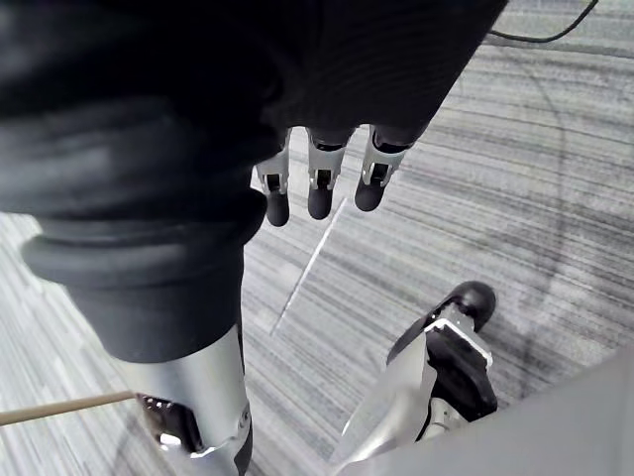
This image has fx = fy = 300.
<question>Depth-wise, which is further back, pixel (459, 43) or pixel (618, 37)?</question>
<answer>pixel (618, 37)</answer>
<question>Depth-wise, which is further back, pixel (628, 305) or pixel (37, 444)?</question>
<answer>pixel (37, 444)</answer>
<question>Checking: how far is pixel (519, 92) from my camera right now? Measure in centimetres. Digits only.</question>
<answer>48.1</answer>
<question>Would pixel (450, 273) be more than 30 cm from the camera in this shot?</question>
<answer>yes</answer>
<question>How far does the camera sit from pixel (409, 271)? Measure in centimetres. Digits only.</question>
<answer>50.6</answer>
